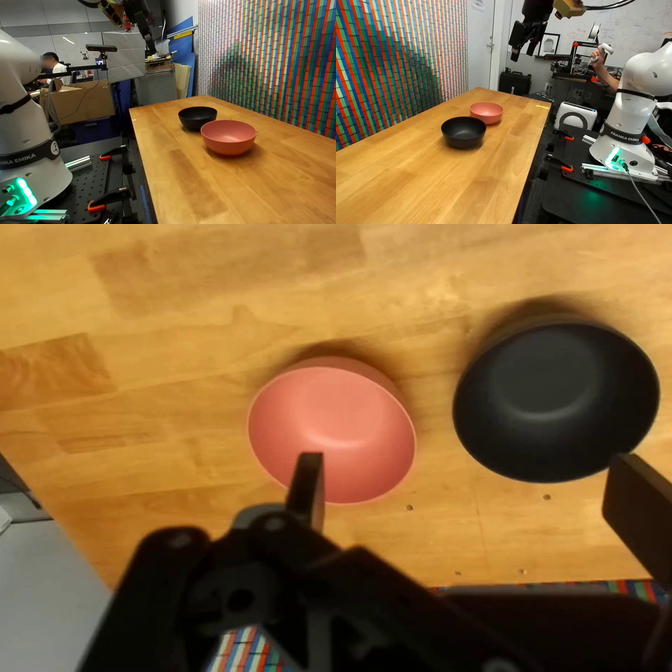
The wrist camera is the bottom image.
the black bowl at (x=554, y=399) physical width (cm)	17
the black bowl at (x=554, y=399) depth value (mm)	523
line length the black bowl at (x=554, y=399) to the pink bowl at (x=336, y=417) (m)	0.23
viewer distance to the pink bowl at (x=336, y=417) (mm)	576
